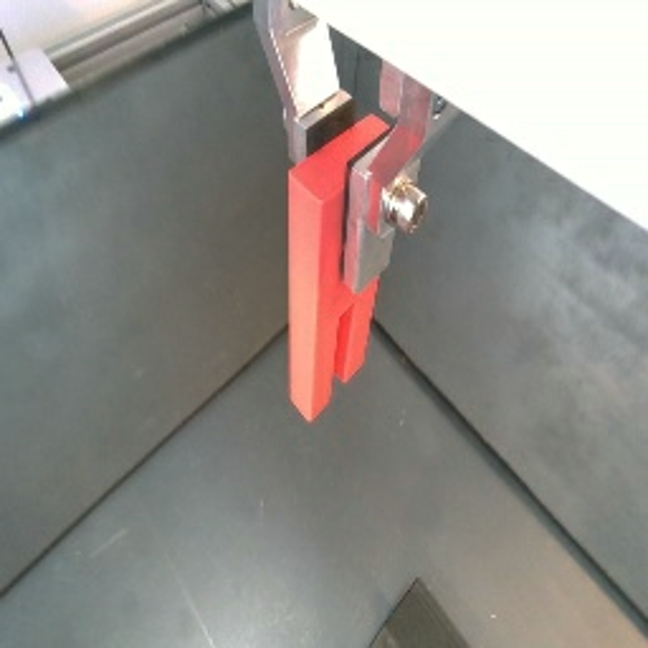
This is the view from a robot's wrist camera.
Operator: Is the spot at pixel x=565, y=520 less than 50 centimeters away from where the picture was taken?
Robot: yes
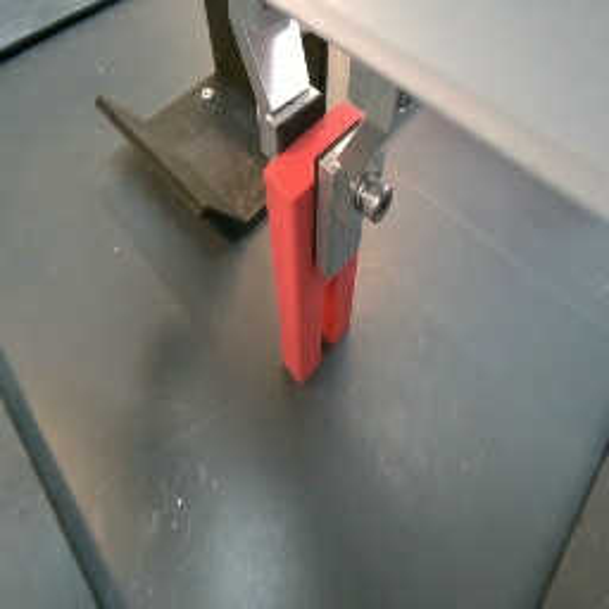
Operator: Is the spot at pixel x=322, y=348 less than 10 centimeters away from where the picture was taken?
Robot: no
